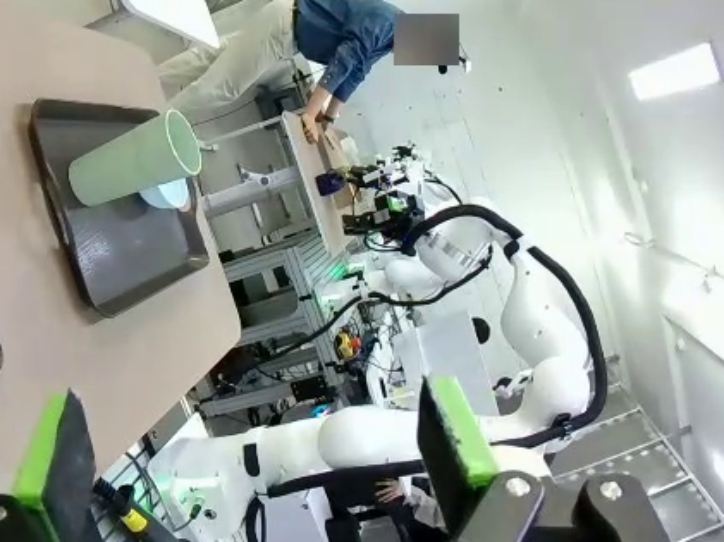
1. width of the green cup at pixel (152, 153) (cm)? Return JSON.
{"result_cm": 7.2}
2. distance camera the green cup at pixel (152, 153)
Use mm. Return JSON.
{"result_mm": 728}
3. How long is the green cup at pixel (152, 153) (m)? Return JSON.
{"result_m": 0.173}
